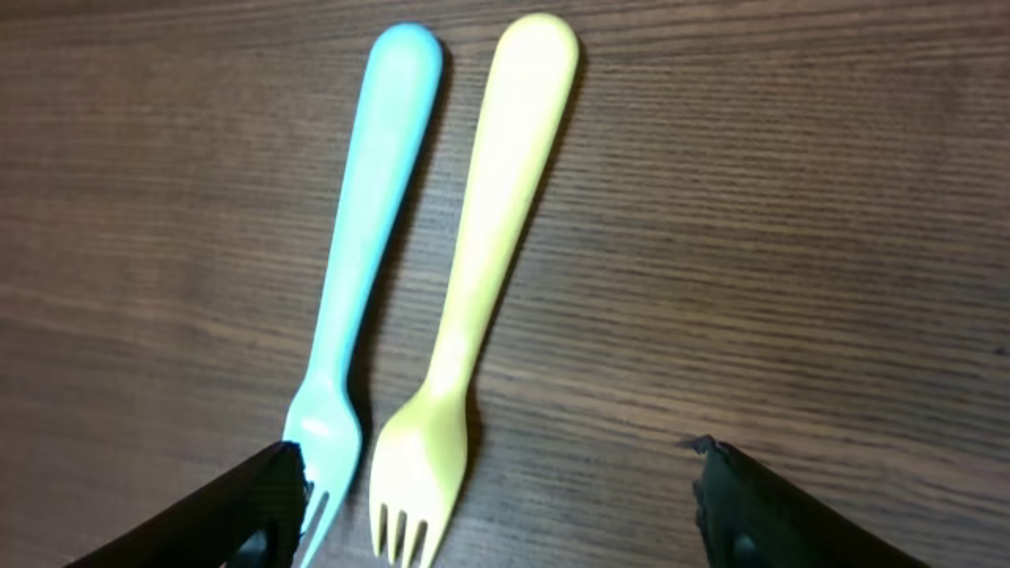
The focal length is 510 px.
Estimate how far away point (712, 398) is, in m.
0.130
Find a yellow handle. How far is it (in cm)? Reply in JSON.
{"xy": [534, 62], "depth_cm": 13.0}
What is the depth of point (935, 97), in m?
0.117
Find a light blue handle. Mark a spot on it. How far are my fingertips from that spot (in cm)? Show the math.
Where the fingertips would meet: at (500, 466), depth ≈ 9.5 cm
Light blue handle: at (404, 60), depth ≈ 13.9 cm
Ahead = object depth − fingertip depth = 13.9 − 9.5 = 4.4 cm
Right of the fingertips ≈ -2.6 cm
Down from the fingertips ≈ -9.5 cm
Total distance = √(ahead² + right² + down²) = √(4.4² + (-2.6)² + (-9.5)²) = 10.8 cm
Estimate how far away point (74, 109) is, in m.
0.179
